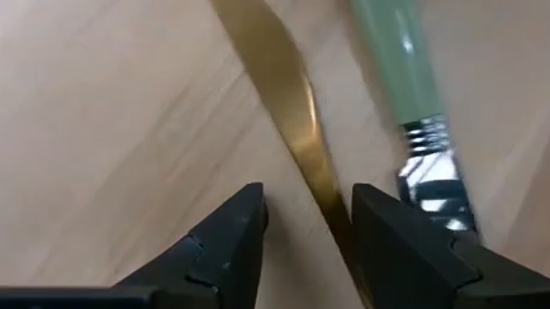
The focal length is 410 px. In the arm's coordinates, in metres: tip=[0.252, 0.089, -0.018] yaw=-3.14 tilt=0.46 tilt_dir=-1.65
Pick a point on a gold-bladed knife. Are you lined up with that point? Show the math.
Gold-bladed knife: at (290, 141)
Going straight down, the gripper lands at: (311, 202)
Gap right in the image ≈ -0.006 m
Gap up in the image ≈ 0.015 m
Image right, in the arm's axes = (cos(yaw), sin(yaw)) = (cos(-3.14), sin(-3.14)) = (-1.000, -0.002)
Image up, in the arm's axes = (-sin(yaw), cos(yaw)) = (0.002, -1.000)
Move = gap right × image right + gap up × image up = -0.006 × (-1.000, -0.002) + 0.015 × (0.002, -1.000) = (0.006, -0.015) m
Goal = tip + move = (0.252, 0.089) + (0.006, -0.015) = (0.258, 0.074) m
Distance to move = √(0.006² + (-0.015)²) = 0.016 m
Lined up (within 0.02 m)? 0.016 < 0.02, so yes
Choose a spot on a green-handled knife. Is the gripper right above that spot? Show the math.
Green-handled knife: at (385, 39)
Going straight down, the gripper lands at: (311, 202)
Gap right in the image ≈ 0.017 m
Gap up in the image ≈ 0.041 m
Image right, in the arm's axes = (cos(yaw), sin(yaw)) = (cos(-3.14), sin(-3.14)) = (-1.000, -0.002)
Image up, in the arm's axes = (-sin(yaw), cos(yaw)) = (0.002, -1.000)
Move = gap right × image right + gap up × image up = 0.017 × (-1.000, -0.002) + 0.041 × (0.002, -1.000) = (-0.017, -0.041) m
Goal = tip + move = (0.252, 0.089) + (-0.017, -0.041) = (0.235, 0.048) m
Distance to move = √((-0.017)² + (-0.041)²) = 0.044 m
Lined up (within 0.02 m)? 0.044 ≥ 0.02, so no
